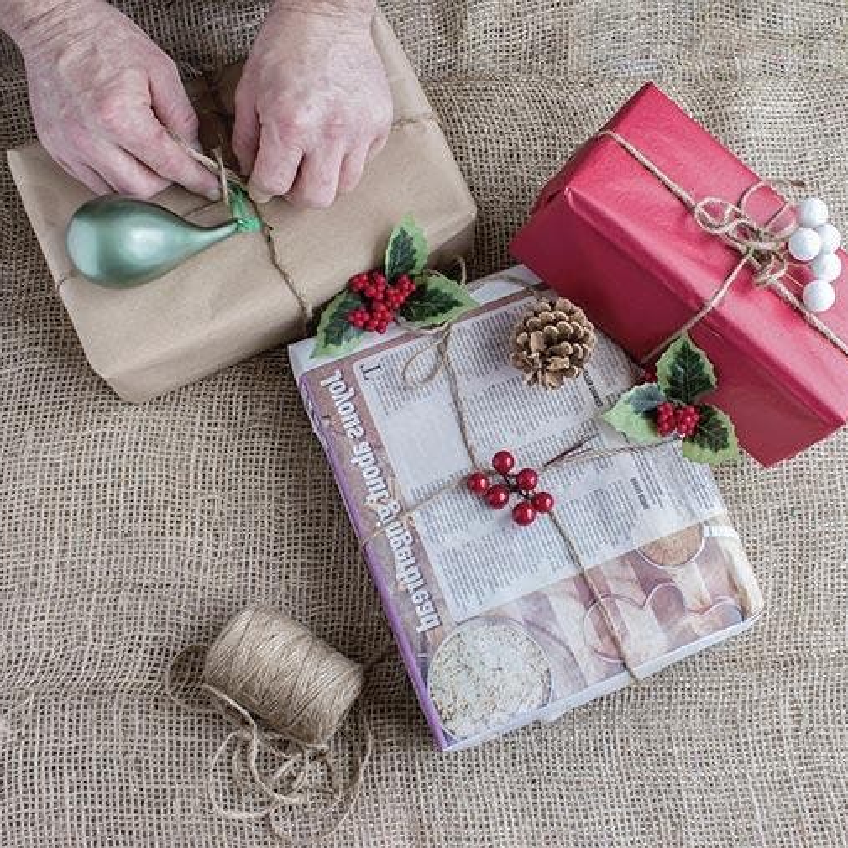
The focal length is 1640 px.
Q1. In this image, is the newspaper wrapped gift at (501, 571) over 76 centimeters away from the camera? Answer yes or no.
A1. Yes

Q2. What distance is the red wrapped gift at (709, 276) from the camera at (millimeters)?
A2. 971 millimeters

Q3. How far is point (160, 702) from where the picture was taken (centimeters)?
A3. 102.6 centimeters

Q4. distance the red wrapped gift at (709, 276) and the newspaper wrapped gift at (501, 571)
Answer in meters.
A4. 0.222 meters

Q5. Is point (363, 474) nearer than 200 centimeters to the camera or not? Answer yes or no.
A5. Yes

